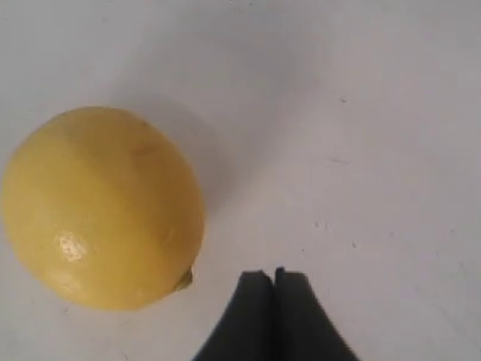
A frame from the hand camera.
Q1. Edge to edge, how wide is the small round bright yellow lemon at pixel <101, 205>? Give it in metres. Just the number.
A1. 0.056

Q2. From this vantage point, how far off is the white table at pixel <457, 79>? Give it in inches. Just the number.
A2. 10.1

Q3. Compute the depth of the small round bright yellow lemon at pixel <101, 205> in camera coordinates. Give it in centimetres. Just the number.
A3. 16.1

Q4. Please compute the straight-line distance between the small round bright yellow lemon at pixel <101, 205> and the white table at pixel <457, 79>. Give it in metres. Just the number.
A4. 0.166

